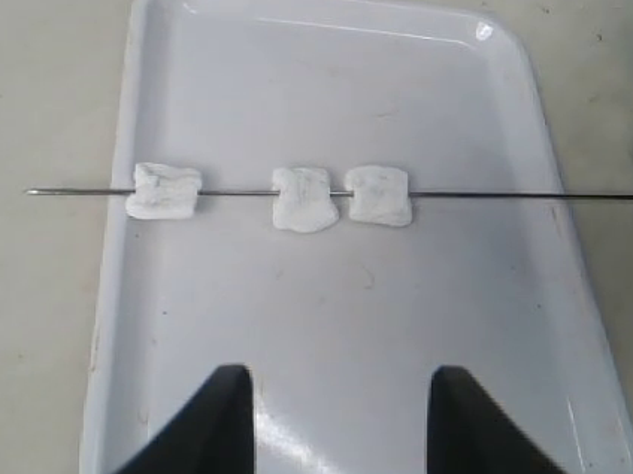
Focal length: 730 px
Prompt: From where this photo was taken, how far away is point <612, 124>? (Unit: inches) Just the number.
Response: 14.7

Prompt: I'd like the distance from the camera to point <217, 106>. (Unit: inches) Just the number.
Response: 12.7

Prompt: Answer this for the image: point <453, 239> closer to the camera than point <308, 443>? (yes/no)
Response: no

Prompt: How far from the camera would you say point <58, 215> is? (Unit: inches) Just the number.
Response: 11.1

